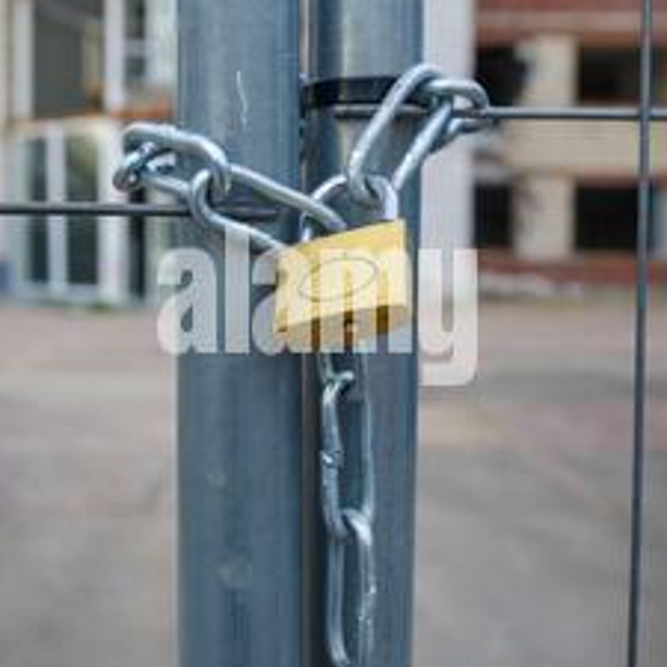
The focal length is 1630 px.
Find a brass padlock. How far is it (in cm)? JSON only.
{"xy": [342, 289], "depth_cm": 52.9}
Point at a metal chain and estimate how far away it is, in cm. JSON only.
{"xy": [330, 369], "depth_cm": 55.7}
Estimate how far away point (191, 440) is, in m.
0.60
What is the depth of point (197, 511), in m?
0.60
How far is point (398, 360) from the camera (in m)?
0.60
